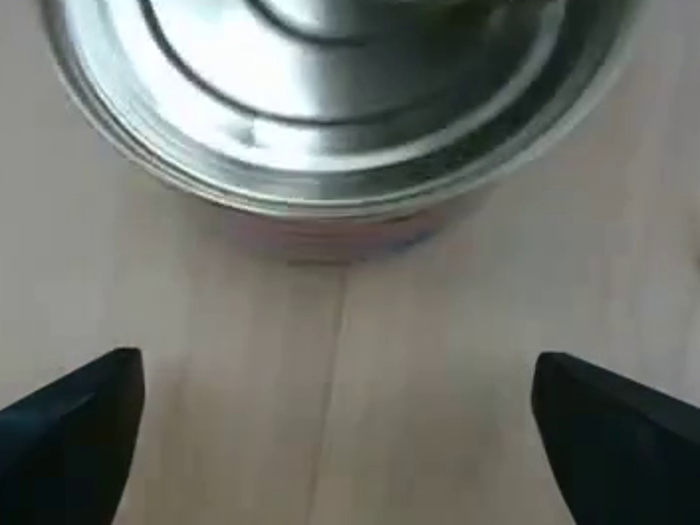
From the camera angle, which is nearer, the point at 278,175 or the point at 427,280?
the point at 278,175

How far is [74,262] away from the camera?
0.123 metres

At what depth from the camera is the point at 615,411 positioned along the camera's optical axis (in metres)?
0.088

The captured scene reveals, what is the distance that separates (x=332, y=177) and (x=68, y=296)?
6.5 centimetres

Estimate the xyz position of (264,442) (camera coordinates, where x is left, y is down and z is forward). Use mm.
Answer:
(16, 33, 118)

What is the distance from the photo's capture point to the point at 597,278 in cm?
12.7

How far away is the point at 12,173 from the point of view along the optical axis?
4.98 inches

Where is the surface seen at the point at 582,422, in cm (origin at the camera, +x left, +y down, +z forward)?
(-3.1, 2.2, 9.0)

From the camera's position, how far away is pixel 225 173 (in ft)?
0.289

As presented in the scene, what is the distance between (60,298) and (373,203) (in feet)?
0.231

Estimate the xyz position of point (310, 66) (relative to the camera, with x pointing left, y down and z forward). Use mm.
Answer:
(6, -27, 90)

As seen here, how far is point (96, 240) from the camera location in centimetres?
12.4

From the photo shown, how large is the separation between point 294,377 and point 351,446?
0.016 metres

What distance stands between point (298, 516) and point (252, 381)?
0.026 metres

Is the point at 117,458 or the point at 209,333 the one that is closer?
the point at 117,458

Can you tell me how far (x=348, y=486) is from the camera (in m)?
0.117

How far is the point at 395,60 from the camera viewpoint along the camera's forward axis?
9.1 centimetres

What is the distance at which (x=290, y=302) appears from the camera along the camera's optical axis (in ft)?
0.405

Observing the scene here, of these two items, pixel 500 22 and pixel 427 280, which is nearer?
pixel 500 22

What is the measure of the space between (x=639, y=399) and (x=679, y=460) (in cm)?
1.5

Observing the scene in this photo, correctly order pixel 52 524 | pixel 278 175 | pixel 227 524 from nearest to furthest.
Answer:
pixel 52 524 → pixel 278 175 → pixel 227 524

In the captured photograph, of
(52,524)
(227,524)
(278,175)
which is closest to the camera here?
(52,524)
